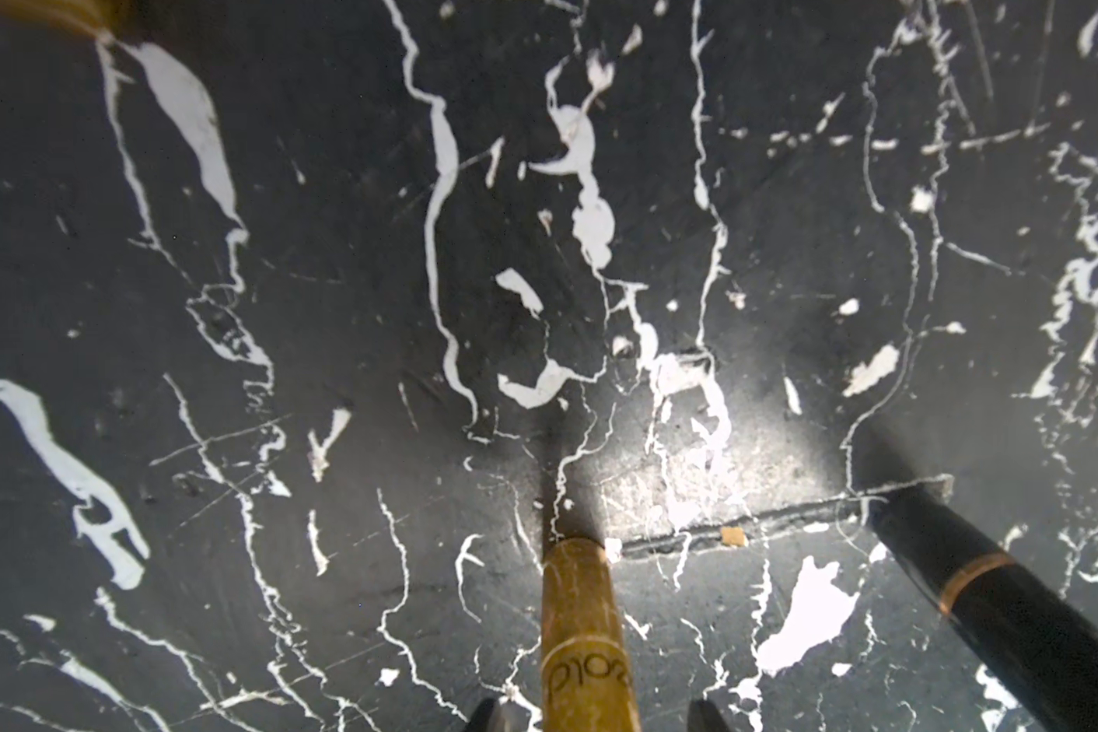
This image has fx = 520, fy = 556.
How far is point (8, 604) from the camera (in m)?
0.129
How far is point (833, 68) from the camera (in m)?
0.100
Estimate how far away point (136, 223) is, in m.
0.099
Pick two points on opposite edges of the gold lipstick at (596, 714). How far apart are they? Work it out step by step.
Actual size: about 1.8 cm
Edges: (542, 720), (637, 710)
Apparent size = sqrt((637 - 542)^2 + (720 - 710)^2) = 96 px
